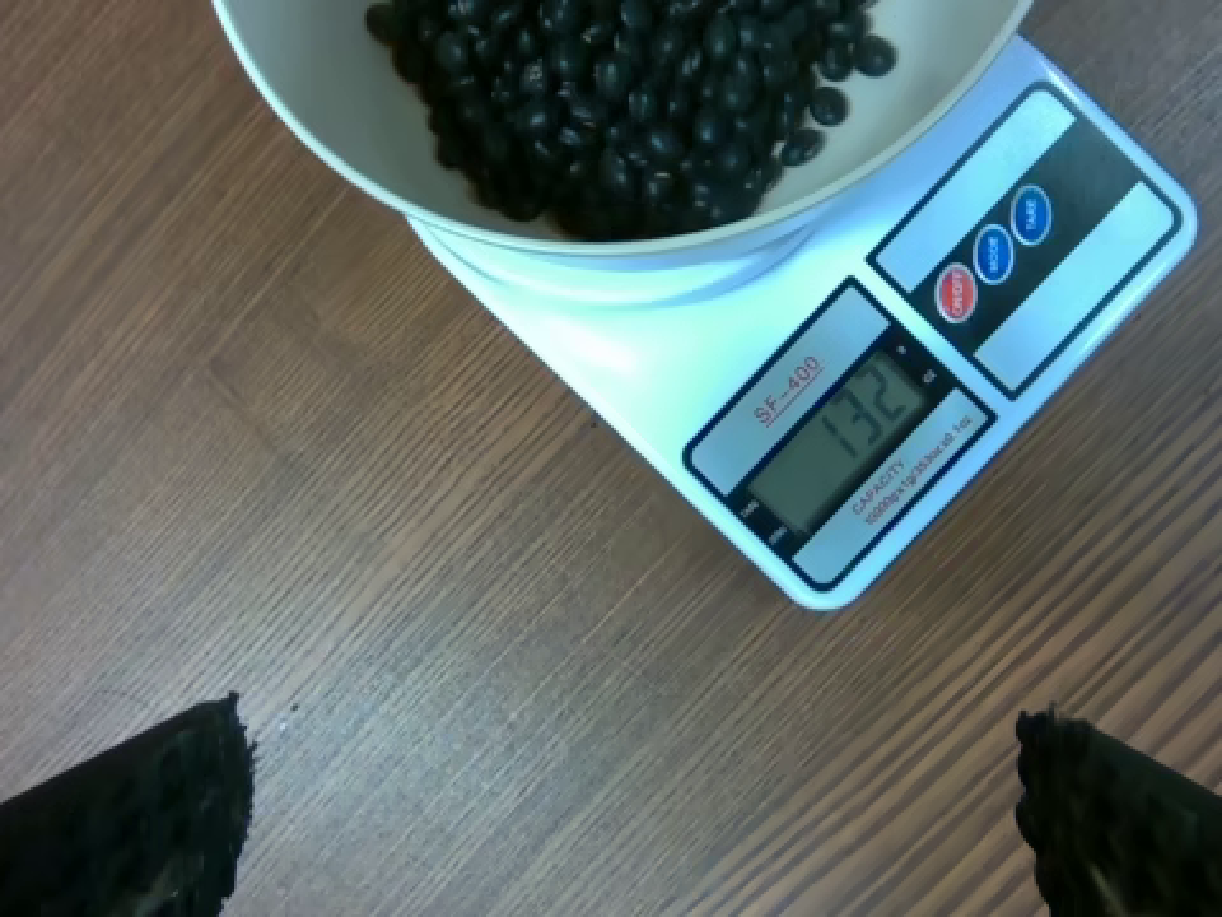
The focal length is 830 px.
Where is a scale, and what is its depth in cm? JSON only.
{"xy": [818, 370], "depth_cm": 22.2}
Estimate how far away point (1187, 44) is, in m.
0.238
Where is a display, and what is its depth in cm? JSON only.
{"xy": [851, 431], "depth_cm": 22.3}
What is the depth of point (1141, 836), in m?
0.076
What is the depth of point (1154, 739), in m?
0.229
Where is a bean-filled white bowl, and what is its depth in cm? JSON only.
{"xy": [342, 100], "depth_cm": 18.2}
